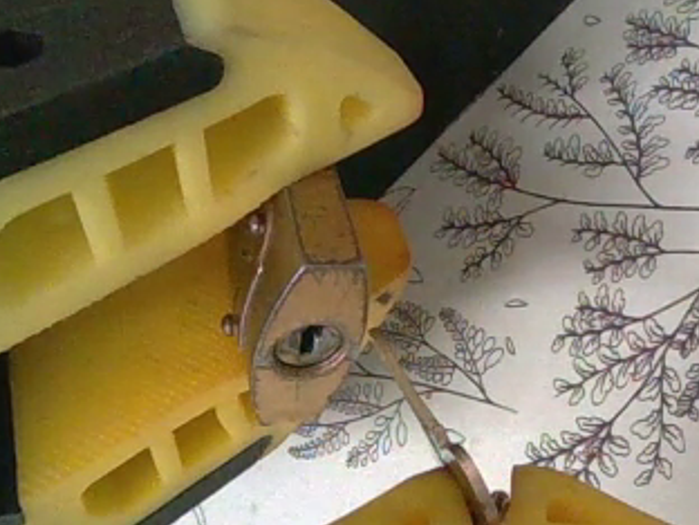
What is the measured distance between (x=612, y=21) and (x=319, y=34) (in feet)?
0.30

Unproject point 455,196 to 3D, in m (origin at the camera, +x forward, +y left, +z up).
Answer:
(0.184, -0.023, 0.014)

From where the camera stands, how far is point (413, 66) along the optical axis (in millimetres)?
176

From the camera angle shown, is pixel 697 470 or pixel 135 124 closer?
pixel 135 124

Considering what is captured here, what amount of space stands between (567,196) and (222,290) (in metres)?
0.07

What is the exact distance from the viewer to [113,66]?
81 millimetres

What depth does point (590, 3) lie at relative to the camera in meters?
0.17

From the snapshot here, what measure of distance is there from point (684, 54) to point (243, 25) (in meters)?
0.10

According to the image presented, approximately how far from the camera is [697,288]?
0.14 metres

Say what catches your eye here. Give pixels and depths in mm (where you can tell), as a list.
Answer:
- padlock (299, 306): 97 mm
- key (433, 429)

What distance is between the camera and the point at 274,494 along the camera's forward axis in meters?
0.20

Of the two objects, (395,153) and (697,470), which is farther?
(395,153)

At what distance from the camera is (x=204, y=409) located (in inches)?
4.64

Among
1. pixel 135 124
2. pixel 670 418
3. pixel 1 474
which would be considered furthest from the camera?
pixel 670 418

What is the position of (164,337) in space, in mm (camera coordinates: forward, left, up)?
(119, 23, -9)

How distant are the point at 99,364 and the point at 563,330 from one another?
0.256ft

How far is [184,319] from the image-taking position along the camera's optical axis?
0.394 ft

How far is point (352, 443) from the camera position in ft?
0.60
